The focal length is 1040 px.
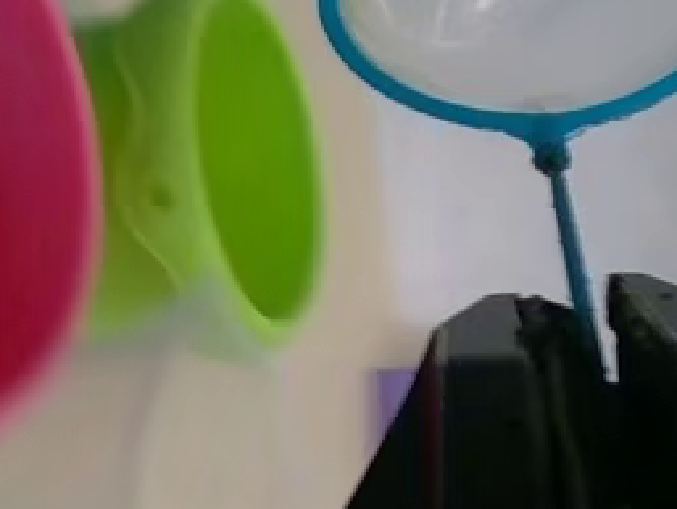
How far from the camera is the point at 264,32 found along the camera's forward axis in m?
0.334

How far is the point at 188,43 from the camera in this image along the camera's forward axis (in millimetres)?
286

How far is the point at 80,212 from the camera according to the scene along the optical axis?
8.28 inches

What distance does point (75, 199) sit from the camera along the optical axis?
8.30 inches

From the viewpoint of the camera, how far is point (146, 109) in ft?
0.892

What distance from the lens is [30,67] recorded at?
210 mm

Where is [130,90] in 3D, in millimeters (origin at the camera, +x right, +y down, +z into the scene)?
(-53, -42, 277)

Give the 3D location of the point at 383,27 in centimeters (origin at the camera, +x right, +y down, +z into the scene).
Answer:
(0.8, -3.7, 17.2)

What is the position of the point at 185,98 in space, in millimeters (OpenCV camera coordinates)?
(-39, -40, 274)

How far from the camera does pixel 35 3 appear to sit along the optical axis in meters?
0.206

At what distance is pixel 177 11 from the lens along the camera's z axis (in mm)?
293

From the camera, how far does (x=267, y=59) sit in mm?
338
